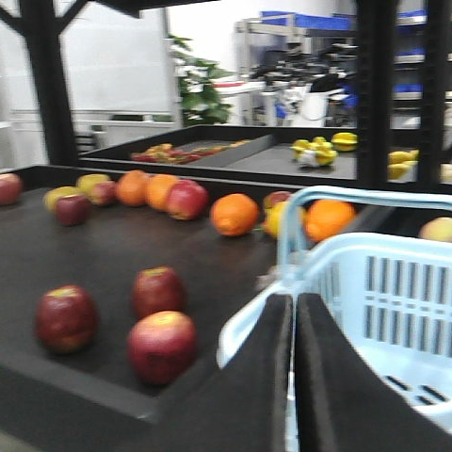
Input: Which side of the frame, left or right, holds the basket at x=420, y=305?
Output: Right
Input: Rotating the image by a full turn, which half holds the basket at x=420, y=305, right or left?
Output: Right
